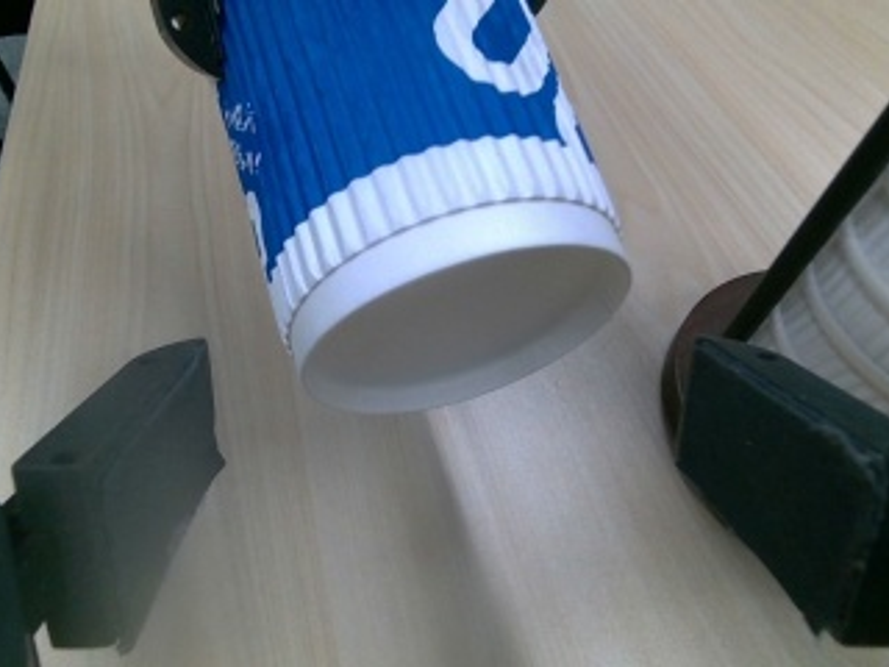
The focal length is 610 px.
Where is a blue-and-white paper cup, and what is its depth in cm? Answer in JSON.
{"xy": [431, 215], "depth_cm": 7.8}
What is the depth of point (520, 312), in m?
0.098
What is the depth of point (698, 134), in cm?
26.4
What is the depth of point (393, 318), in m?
0.086
